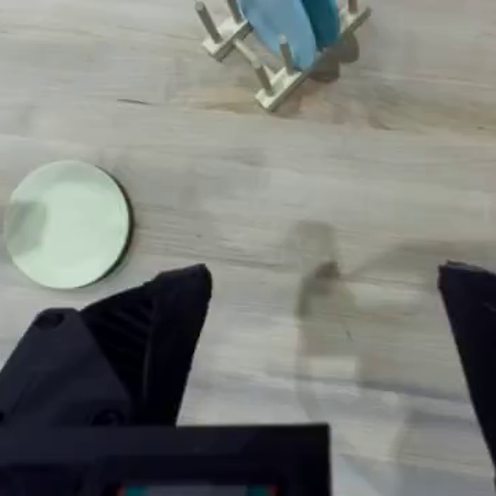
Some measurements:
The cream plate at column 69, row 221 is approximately 11.9 cm in width.
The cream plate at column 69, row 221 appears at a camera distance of 45.6 cm.
